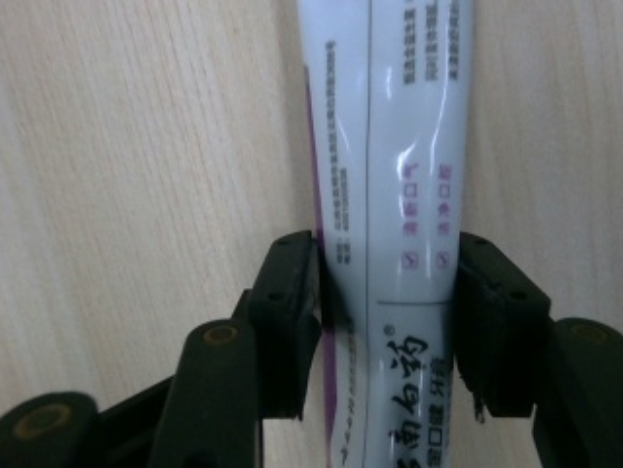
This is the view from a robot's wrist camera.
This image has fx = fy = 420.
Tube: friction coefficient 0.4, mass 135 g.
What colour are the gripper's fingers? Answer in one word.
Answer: Black
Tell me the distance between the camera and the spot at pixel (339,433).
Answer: 8.8 cm
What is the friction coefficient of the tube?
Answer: It is 0.4.
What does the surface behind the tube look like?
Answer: It has a pale wood-grain pattern with fine streaks.
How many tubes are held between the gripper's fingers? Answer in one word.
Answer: One
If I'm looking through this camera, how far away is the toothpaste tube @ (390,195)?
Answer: 7.4 cm
